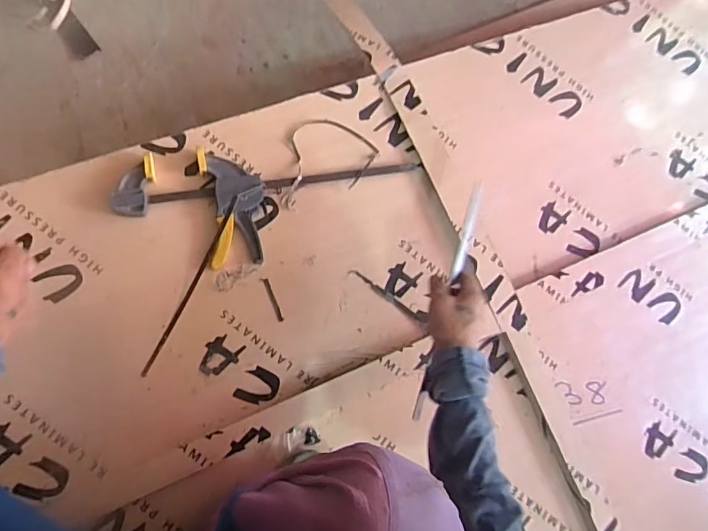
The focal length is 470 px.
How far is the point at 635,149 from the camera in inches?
35.86

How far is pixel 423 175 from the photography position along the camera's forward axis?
2.533 feet

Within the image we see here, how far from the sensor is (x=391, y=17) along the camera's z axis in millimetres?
979

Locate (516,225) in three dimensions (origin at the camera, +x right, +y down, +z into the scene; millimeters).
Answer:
(259, -64, 791)

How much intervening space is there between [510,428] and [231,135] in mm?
617

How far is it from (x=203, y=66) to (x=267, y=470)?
757mm

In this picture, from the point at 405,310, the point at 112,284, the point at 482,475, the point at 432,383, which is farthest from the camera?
the point at 405,310

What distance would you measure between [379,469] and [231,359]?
0.417m

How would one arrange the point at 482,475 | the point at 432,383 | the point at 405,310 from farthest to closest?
1. the point at 405,310
2. the point at 432,383
3. the point at 482,475

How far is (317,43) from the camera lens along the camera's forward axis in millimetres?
943

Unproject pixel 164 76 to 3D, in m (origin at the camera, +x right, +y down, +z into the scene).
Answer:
(-0.379, -0.376, 0.894)

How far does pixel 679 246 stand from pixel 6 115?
1.257 meters

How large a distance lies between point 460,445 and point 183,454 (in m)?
0.354

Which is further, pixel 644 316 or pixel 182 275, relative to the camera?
pixel 644 316

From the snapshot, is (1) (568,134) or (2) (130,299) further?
(1) (568,134)

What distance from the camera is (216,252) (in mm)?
654

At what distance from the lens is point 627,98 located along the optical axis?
97.5 centimetres

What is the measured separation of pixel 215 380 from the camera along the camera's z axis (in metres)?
0.639

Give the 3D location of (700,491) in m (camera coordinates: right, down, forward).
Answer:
(0.521, 0.345, 0.770)

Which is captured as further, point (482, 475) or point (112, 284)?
point (112, 284)

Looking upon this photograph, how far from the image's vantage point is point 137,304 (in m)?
0.633

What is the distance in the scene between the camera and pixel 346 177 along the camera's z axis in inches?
28.99

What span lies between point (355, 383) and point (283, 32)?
70.8cm
